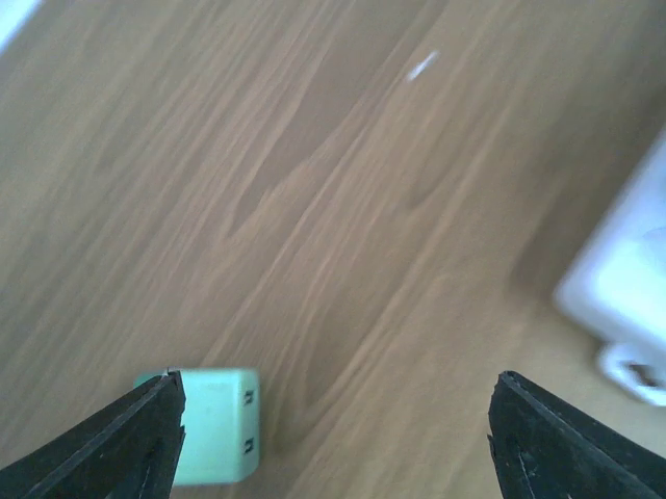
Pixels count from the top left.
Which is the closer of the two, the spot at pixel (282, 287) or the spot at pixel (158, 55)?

Going with the spot at pixel (282, 287).

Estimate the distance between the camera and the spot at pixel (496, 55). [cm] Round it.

It's about 20cm away.

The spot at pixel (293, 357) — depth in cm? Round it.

It's roughly 18cm from the lens.

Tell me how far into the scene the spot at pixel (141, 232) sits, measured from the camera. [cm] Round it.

I'd say 21cm.

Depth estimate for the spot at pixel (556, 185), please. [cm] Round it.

Approximately 18cm.

